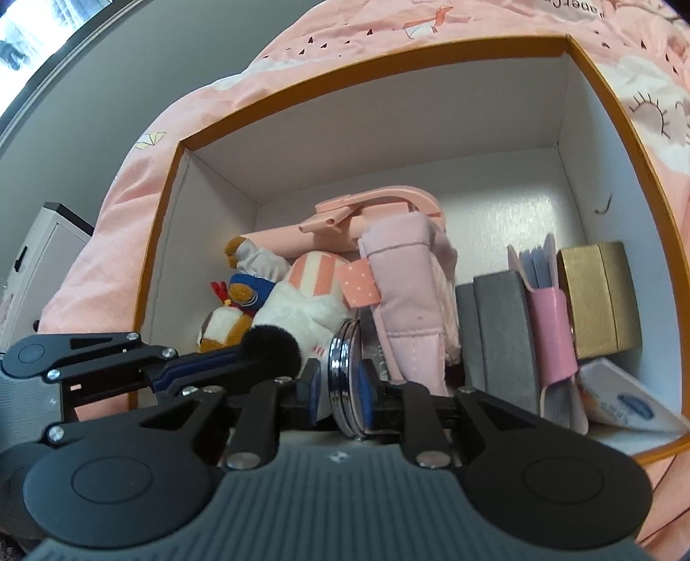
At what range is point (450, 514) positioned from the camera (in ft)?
0.14

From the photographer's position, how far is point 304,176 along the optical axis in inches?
10.92

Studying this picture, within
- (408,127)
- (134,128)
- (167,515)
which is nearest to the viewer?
(167,515)

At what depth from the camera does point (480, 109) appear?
7.33 inches

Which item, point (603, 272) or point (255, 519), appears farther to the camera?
point (603, 272)

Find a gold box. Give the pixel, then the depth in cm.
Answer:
[600, 298], 12.6 cm

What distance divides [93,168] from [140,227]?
1.07 meters

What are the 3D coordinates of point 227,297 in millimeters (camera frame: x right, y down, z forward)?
(-85, 5, 235)

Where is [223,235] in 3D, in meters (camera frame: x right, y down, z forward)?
(-0.103, -0.049, 0.270)

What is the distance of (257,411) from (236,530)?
0.04 metres

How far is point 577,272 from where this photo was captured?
0.440ft

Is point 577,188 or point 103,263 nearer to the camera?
point 577,188

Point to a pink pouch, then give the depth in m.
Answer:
[410, 302], 0.143 m

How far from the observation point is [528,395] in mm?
116

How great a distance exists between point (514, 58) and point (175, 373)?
25.8cm

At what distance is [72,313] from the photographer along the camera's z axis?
20.6 centimetres

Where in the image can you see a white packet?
(625,401)

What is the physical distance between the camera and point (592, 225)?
166mm

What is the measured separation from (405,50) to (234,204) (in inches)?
8.02

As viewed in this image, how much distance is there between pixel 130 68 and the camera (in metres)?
0.83

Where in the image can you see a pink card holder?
[548, 328]

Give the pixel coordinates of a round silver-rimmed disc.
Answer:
(348, 345)
